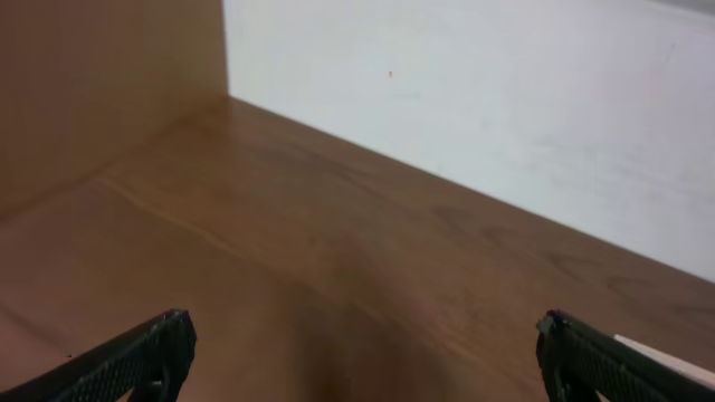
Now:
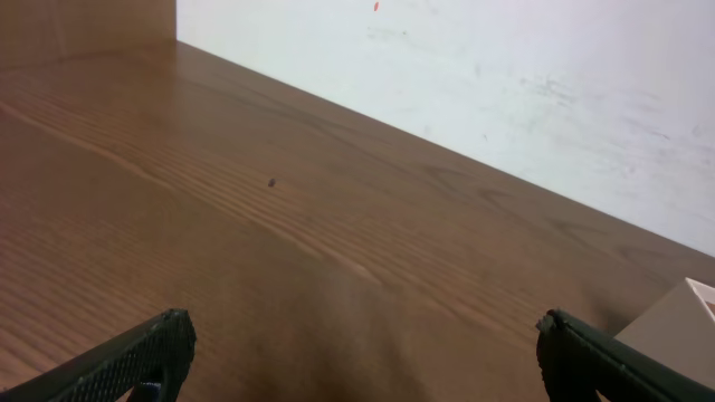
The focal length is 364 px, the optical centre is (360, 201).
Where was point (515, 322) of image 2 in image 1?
[493, 356]
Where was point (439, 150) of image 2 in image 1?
[452, 187]
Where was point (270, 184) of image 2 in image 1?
[310, 243]
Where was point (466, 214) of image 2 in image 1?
[468, 256]
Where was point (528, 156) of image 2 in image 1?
[532, 193]
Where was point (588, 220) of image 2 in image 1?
[584, 251]
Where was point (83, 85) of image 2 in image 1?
[168, 162]
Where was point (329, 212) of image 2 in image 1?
[354, 265]
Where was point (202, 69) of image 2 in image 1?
[252, 127]
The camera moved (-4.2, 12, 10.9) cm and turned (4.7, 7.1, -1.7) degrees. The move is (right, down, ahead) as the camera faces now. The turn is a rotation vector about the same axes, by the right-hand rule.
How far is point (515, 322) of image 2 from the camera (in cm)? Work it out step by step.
Match in image 1: (493, 356)
Lens distortion: small
Without the rotation = (493, 356) rotated by (-4.7, -7.1, 1.7) degrees = (443, 389)
Shift in x = 443 - 515 = -72 px
Pixels from centre = 443 - 360 = 83 px
Depth = (focal length · move right - pixels from centre · move ahead) / shift = (364 · (-4.2) - 83 · 10.9) / (-72) = (-1528.8 - 904.7) / (-72) = -2433.5 / (-72) = 33.8 cm
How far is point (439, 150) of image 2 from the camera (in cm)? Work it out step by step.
Match in image 1: (452, 187)
Lens distortion: small
Without the rotation = (452, 187) rotated by (-4.7, -7.1, 1.7) degrees = (405, 219)
Shift in y = 219 - 150 = 69 px
Pixels from centre = 219 - 201 = 18 px
Depth = (focal length · move down - pixels from centre · move ahead) / shift = (364 · 12 - 18 · 10.9) / 69 = (4368 - 196.2) / 69 = 4171.8 / 69 = 60.5 cm
